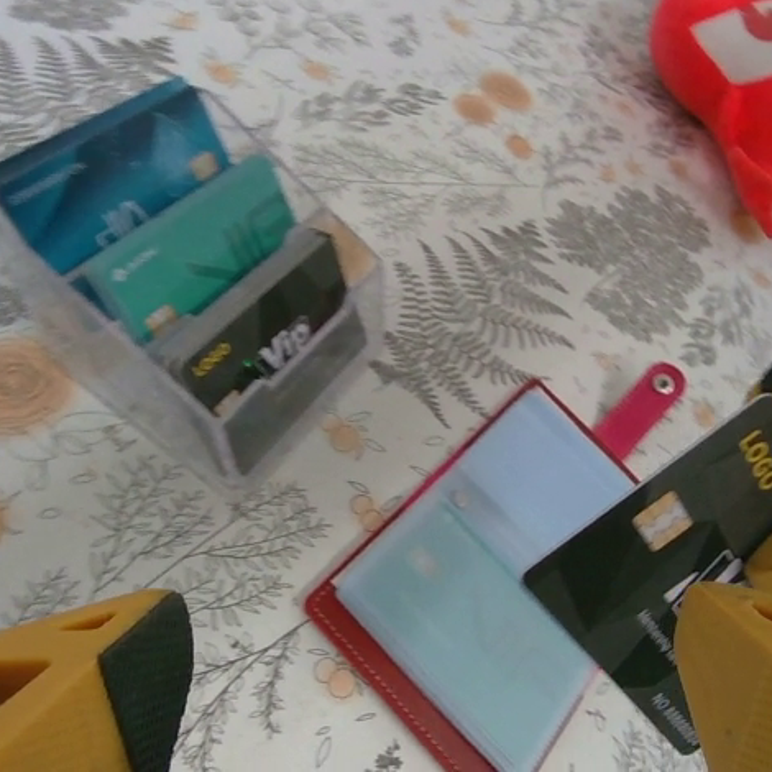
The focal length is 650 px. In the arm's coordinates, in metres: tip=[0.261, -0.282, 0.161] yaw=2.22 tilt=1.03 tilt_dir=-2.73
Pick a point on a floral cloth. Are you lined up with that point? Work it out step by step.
Floral cloth: pixel (488, 127)
Spot straight below the gripper: (273, 706)
Gap right in the image ≈ 0.102 m
Gap up in the image ≈ 0.339 m
Image right, in the arm's axes = (cos(yaw), sin(yaw)) = (cos(2.22), sin(2.22)) = (-0.605, 0.797)
Image up, in the arm's axes = (-sin(yaw), cos(yaw)) = (-0.797, -0.605)
Move = gap right × image right + gap up × image up = 0.102 × (-0.605, 0.797) + 0.339 × (-0.797, -0.605) = (-0.332, -0.124) m
New position = tip + move = (0.261, -0.282) + (-0.332, -0.124) = (-0.071, -0.406) m
Distance to move = √((-0.332)² + (-0.124)²) = 0.354 m
Lined up (within 0.02 m)? 0.354 ≥ 0.02, so no
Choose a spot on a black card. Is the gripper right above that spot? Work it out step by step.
Black card: pixel (613, 583)
Spot straight below the gripper: (273, 706)
Gap right in the image ≈ 0.039 m
Gap up in the image ≈ 0.010 m
Image right, in the arm's axes = (cos(yaw), sin(yaw)) = (cos(2.22), sin(2.22)) = (-0.605, 0.797)
Image up, in the arm's axes = (-sin(yaw), cos(yaw)) = (-0.797, -0.605)
Move = gap right × image right + gap up × image up = 0.039 × (-0.605, 0.797) + 0.010 × (-0.797, -0.605) = (-0.032, 0.025) m
New position = tip + move = (0.261, -0.282) + (-0.032, 0.025) = (0.229, -0.257) m
Distance to move = √((-0.032)² + 0.025²) = 0.041 m
Lined up (within 0.02 m)? 0.041 ≥ 0.02, so no
